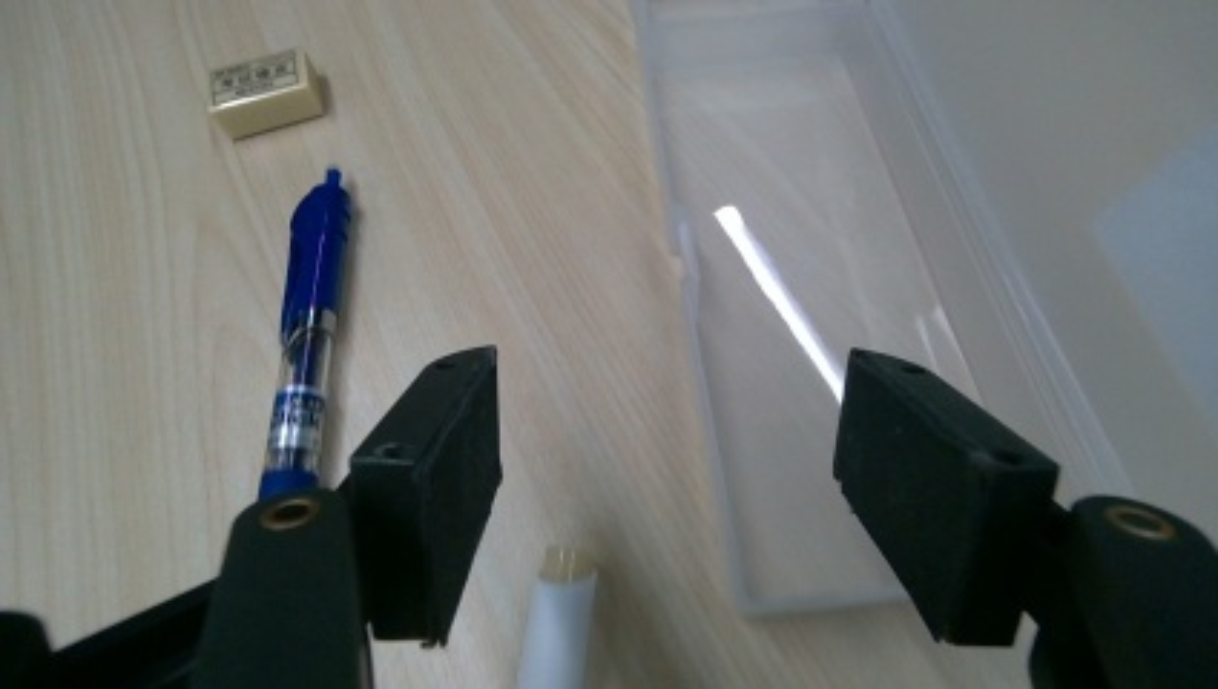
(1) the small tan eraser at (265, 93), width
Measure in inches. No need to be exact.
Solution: About 1 in across.
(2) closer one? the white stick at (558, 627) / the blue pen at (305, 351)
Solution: Should be the white stick.
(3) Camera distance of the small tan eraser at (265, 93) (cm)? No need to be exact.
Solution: Depth: 20 cm.
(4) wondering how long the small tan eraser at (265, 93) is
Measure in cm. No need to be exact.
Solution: I'd say 4 cm.
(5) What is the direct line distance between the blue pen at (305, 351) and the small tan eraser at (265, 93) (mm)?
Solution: Estimated: 98 mm.
